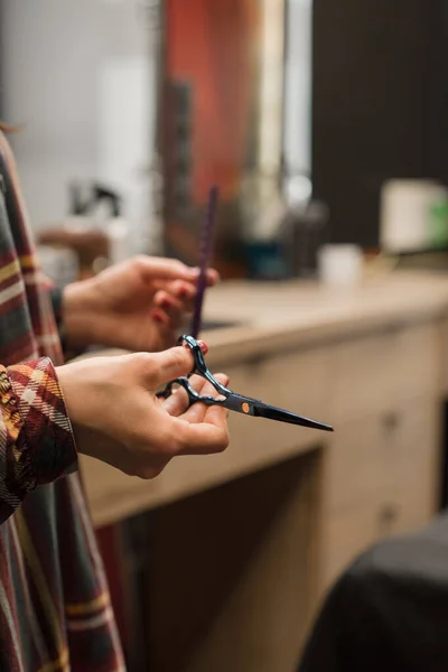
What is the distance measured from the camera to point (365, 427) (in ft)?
6.12

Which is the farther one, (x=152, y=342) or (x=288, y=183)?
(x=288, y=183)

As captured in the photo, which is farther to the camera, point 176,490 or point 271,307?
point 271,307

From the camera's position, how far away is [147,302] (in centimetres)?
99

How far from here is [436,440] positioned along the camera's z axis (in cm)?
219

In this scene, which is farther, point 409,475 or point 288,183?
point 288,183

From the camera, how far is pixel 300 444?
165 cm

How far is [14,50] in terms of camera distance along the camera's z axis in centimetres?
315

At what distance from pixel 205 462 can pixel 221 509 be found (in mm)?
374

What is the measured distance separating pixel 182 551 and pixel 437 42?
1.86 metres

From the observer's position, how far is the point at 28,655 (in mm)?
739

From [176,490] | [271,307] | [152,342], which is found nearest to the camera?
[152,342]

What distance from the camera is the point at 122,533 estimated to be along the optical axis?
198cm

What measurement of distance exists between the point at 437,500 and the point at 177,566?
0.70 meters

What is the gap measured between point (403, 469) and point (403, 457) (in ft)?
0.09

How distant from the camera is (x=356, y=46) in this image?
2.61 metres

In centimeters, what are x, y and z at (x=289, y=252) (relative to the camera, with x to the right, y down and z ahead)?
(17, -22, 237)

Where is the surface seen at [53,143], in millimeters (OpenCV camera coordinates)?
(-580, -653, 3078)

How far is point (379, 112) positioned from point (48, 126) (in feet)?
3.74

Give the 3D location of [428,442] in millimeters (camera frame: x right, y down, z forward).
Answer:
(484, 253, 2145)

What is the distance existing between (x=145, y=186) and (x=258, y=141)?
38cm

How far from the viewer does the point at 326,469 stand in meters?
1.75

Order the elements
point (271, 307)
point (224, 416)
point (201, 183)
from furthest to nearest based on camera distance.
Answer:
point (201, 183), point (271, 307), point (224, 416)
